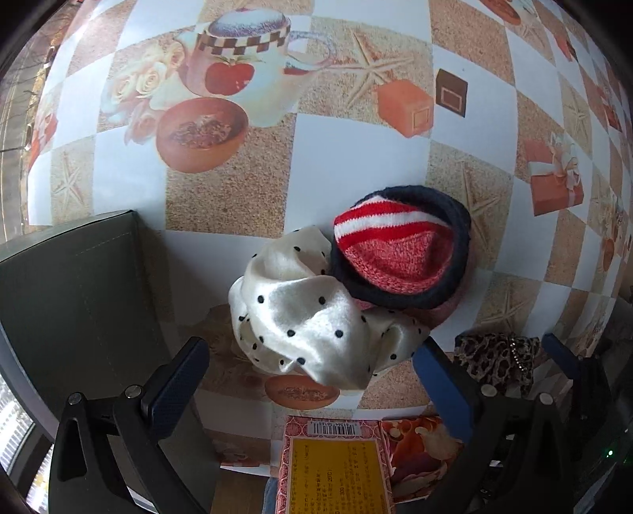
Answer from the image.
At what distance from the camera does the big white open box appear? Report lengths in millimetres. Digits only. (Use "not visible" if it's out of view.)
not visible
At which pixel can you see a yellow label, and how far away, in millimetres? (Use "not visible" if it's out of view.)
(336, 471), 139 millimetres
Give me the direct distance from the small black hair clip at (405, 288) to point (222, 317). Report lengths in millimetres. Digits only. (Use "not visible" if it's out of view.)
not visible
